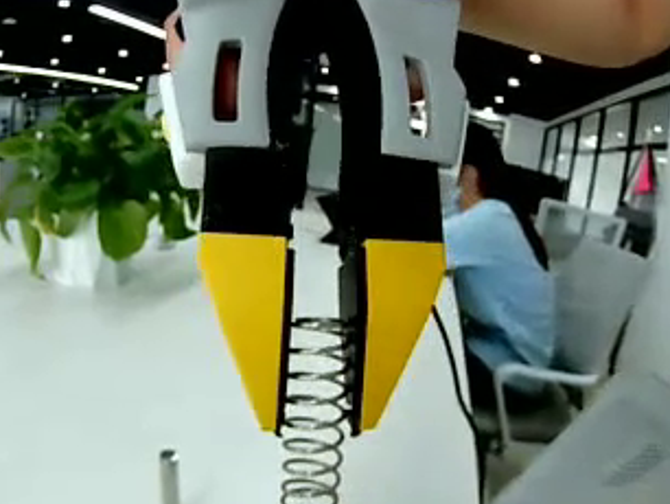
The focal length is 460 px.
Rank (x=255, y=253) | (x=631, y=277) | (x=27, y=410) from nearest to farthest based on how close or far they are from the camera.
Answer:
1. (x=255, y=253)
2. (x=27, y=410)
3. (x=631, y=277)

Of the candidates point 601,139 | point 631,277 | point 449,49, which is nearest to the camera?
point 449,49

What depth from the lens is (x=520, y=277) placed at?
3.670ft

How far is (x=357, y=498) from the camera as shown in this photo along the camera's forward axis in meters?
0.303

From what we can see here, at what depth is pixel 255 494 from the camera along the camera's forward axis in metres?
0.289

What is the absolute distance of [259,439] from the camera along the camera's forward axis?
0.357m

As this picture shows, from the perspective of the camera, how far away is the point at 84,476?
0.867ft

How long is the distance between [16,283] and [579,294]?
1.334 meters

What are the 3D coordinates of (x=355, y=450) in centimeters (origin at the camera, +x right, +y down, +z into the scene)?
(2.0, 16.6, 36.5)

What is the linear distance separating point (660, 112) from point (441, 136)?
467.5 cm

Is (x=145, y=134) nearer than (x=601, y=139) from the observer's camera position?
Yes

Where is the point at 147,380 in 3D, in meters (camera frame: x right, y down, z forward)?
(-0.184, 0.122, 0.416)

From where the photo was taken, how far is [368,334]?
0.103 metres

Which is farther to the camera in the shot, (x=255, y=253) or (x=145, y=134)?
(x=145, y=134)

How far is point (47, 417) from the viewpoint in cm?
31.7

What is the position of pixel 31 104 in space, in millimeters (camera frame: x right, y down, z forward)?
(-4093, -2250, 5227)

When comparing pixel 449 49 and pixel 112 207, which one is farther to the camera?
pixel 112 207

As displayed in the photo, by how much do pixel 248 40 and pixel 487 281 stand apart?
3.572ft

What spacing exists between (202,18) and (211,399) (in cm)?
36.7

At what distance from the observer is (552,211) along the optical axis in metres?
1.893

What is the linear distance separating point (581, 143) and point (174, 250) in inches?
221.01

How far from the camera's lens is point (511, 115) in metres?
6.240

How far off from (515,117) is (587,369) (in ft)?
19.557
